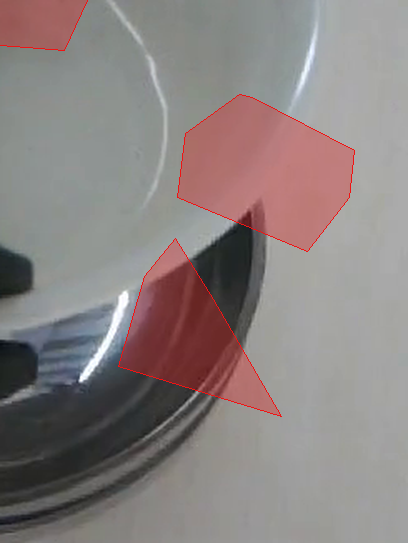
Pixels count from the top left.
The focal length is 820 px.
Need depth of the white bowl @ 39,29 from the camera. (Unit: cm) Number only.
16.1
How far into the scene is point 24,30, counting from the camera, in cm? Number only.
16.0
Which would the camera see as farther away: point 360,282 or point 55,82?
point 360,282
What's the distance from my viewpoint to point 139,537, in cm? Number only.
24.3
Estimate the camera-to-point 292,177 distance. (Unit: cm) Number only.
31.6
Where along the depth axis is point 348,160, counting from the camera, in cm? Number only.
32.4
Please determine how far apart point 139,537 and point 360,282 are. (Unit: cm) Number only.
12.1
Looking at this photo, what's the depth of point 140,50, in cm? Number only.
16.2
